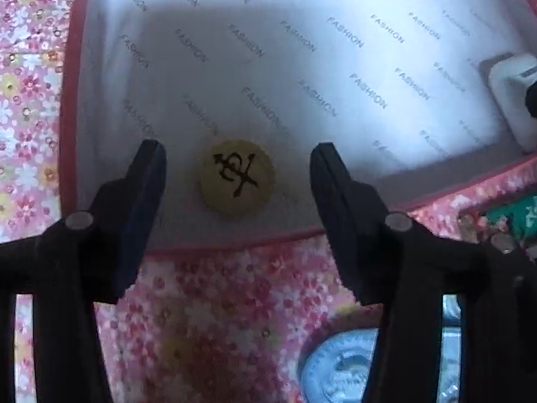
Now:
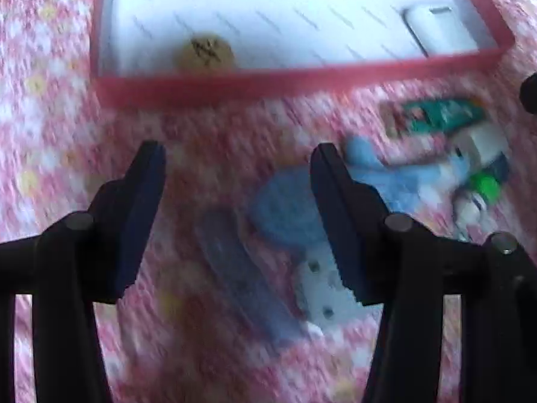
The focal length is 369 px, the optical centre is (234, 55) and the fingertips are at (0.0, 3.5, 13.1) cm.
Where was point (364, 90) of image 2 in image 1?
[442, 197]
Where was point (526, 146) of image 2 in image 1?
out of view
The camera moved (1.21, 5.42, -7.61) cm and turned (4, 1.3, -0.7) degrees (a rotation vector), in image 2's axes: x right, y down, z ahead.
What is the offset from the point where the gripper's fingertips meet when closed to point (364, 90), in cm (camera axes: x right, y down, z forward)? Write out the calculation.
Same point in image 1: (442, 197)
Lens distortion: too large to triangulate
Depth by eye ≈ 21.5 cm
Right of the camera ≈ 7.9 cm
Down from the camera ≈ 2.2 cm
Offset = (right, down, depth) - fingertips = (7.9, 2.2, 21.5) - (0.0, 3.5, 13.1) = (7.9, -1.3, 8.4) cm
Is that point where the fingertips would close? no
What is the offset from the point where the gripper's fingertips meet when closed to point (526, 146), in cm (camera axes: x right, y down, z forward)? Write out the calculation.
Same point in image 1: out of view, so can't triangulate
Depth by eye ≈ 19.7 cm
Right of the camera ≈ 20.9 cm
Down from the camera ≈ 6.5 cm
Offset = (right, down, depth) - fingertips = (20.9, 6.5, 19.7) - (0.0, 3.5, 13.1) = (20.9, 3.0, 6.6) cm
Is that point where the fingertips would close? no
